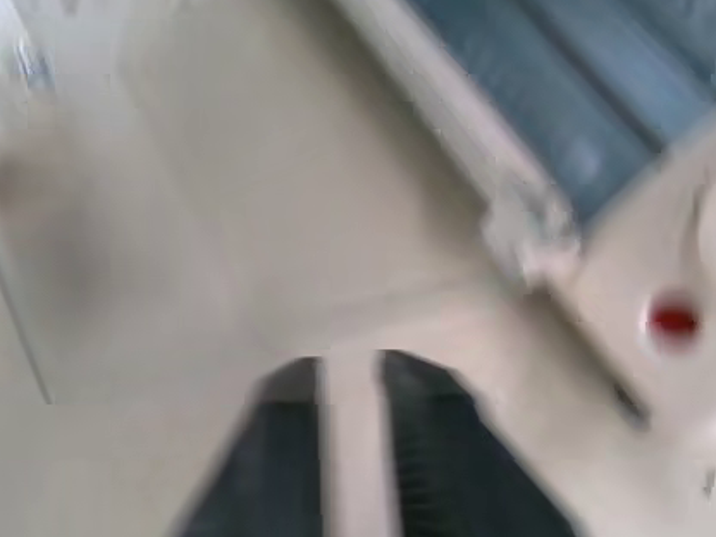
**What's the distance to the spot at pixel (475, 333) from the camera position? Tell me briefly.**
About 22.5 centimeters.

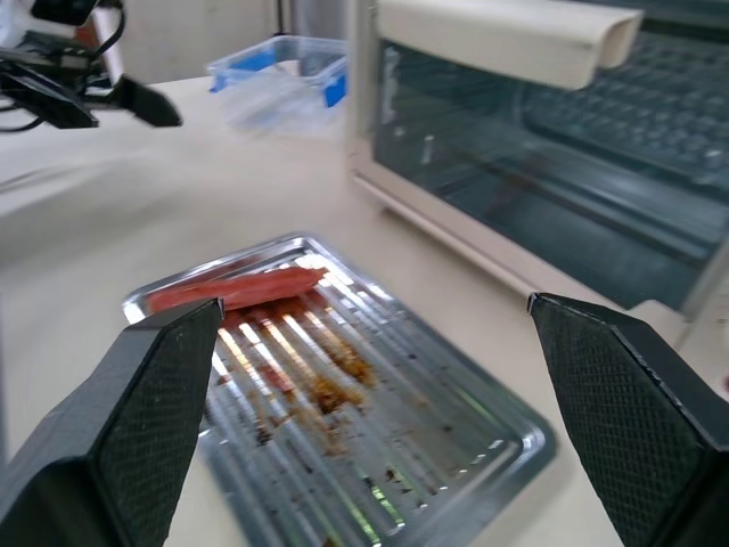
**What's the distance to the spot at pixel (417, 358) from the camera position? Tell me briefly.**
About 28.6 centimeters.

